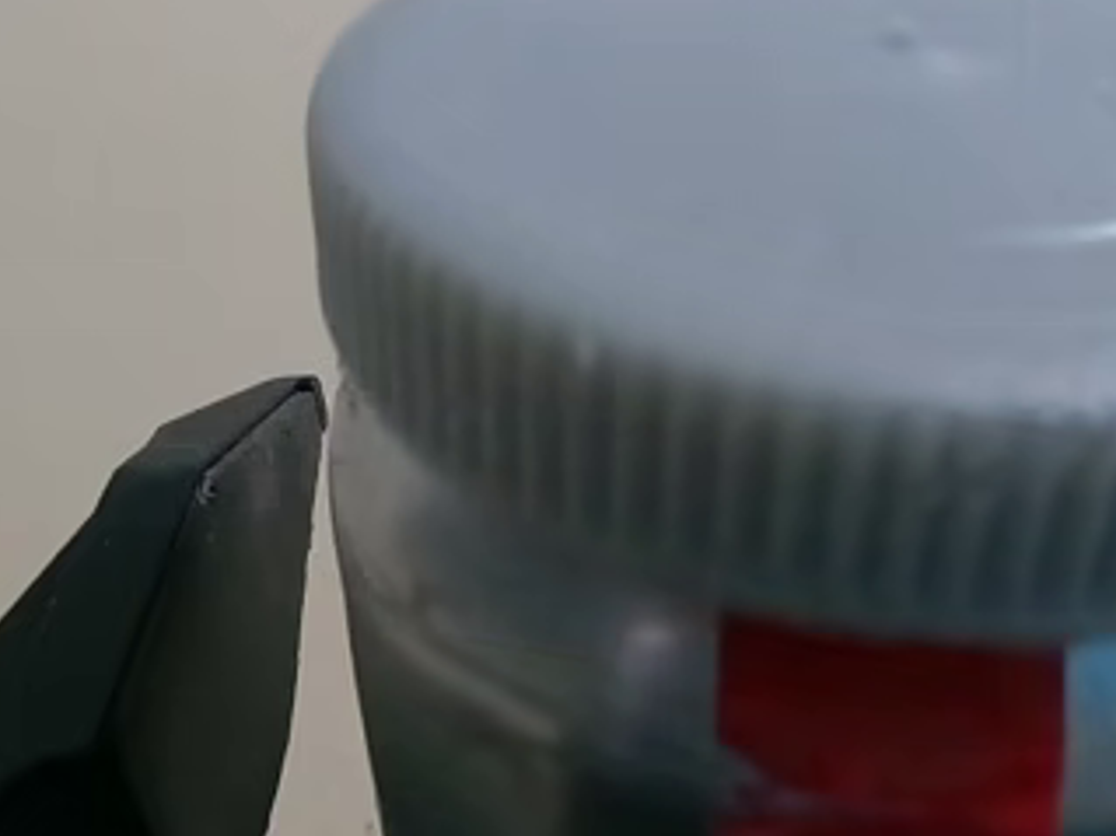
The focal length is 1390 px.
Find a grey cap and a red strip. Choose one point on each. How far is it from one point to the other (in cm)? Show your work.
Grey cap: pixel (970, 386), depth ~ 5.6 cm
Red strip: pixel (907, 757), depth ~ 6.3 cm
Gap in the image plane ~ 1.7 cm
Depth gap = 6.3 - 5.6 = 0.7 cm
Total distance = sqrt(gap in the image plane**2 + depth gap**2) = sqrt(1.7**2 + 0.7**2) = 1.8 cm
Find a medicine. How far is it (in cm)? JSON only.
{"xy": [1016, 596], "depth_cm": 6.0}
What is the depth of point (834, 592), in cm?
6.1
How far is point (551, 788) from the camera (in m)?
0.07
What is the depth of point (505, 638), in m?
0.07
